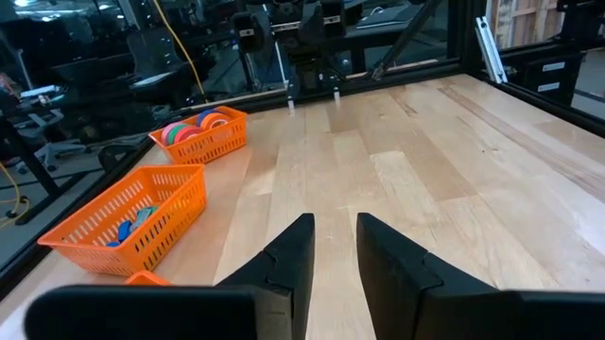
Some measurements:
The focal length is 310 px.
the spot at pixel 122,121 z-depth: 3.3 m
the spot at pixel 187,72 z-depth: 2.3 m
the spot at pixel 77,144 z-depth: 3.4 m
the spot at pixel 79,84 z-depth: 2.0 m
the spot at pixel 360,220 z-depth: 0.1 m
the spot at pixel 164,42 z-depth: 2.9 m
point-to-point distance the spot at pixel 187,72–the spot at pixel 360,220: 2.6 m
